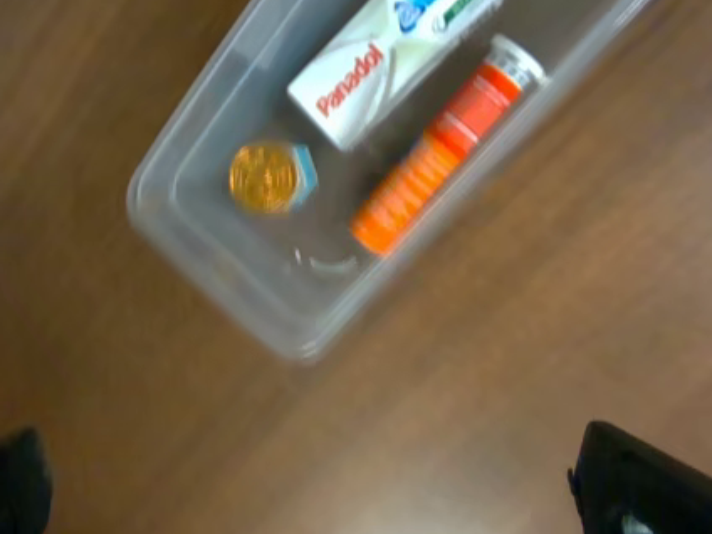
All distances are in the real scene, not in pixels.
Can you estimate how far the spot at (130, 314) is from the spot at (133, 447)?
4 inches
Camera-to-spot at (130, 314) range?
16 inches
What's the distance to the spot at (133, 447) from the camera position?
17 inches
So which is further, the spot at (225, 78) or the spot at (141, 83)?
the spot at (141, 83)
